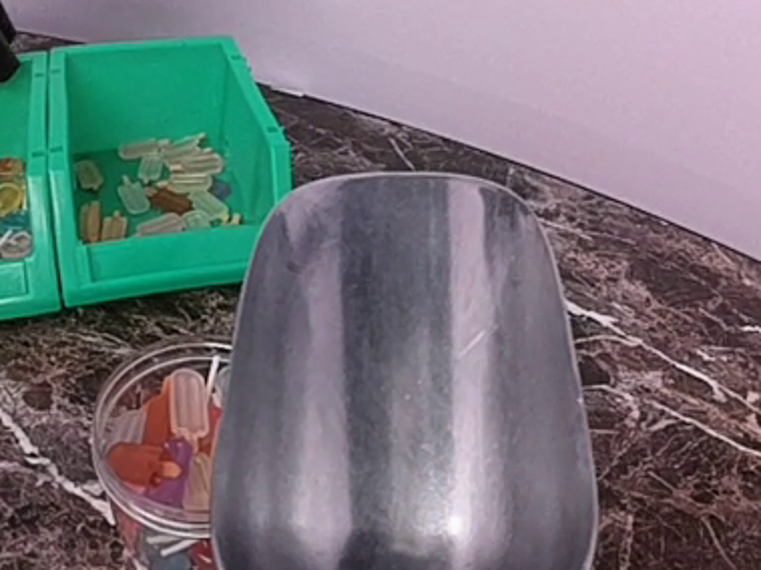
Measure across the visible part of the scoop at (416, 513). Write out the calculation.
Real size ≈ 5.6 cm
Opposite edges: (213, 513), (595, 513)
Apparent size = 595 - 213 = 382 px
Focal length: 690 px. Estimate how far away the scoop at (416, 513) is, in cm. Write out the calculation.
Depth = focal length · real size / apparent size = 690 · 5.6 / 382 = 10.1 cm
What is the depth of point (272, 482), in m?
0.102
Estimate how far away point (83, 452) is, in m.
0.290
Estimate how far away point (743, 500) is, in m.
0.351
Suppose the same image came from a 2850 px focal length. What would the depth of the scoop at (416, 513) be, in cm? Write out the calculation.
Depth = focal length · real size / apparent size = 2850 · 5.6 / 382 = 41.8 cm
